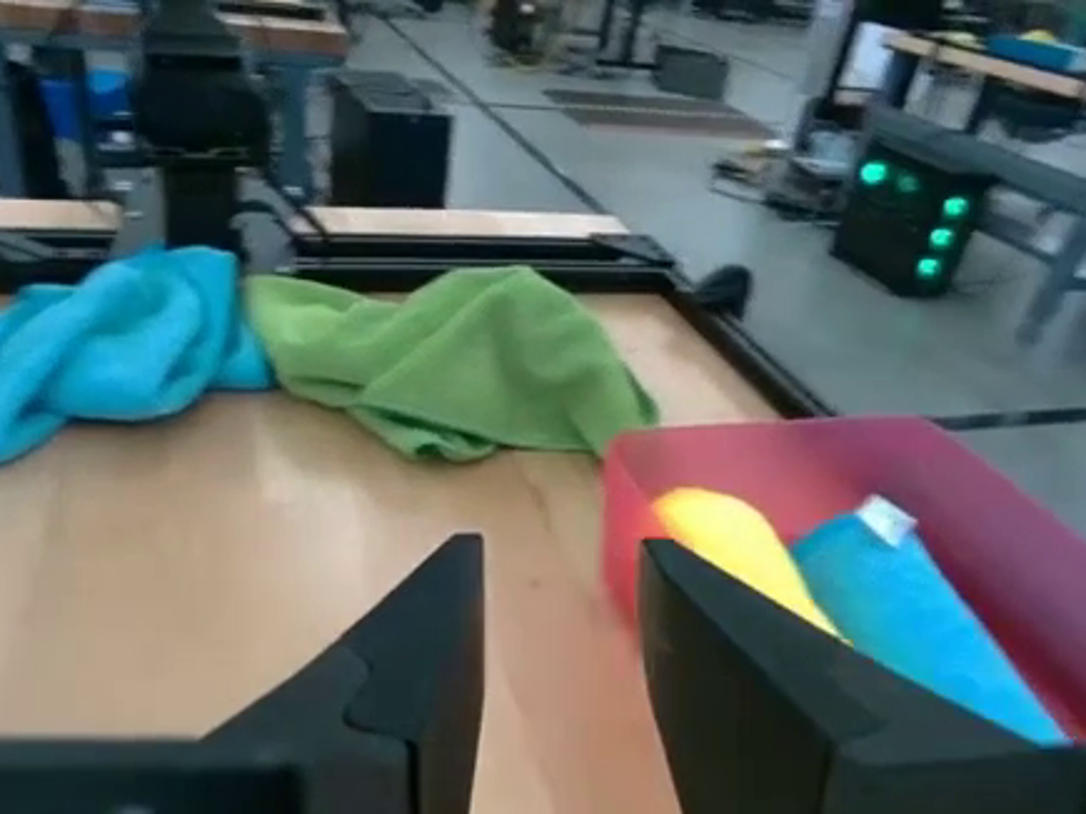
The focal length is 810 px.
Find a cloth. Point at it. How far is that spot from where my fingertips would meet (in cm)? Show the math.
Where the fingertips would meet: pixel (571, 579), depth ≈ 10.9 cm
Cloth: pixel (475, 370), depth ≈ 44.7 cm
Forward = object depth - fingertip depth = 44.7 - 10.9 = 33.8 cm
Right of the fingertips ≈ -2.0 cm
Down from the fingertips ≈ -5.7 cm
Straight-line distance = sqrt(forward^2 + right^2 + down^2) = sqrt(33.8^2 + (-2.0)^2 + (-5.7)^2) = 34.3 cm
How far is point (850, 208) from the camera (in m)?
3.555
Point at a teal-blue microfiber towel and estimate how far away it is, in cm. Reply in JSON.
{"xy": [108, 350], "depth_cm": 44.0}
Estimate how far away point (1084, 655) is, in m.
0.350
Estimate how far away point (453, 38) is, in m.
6.058
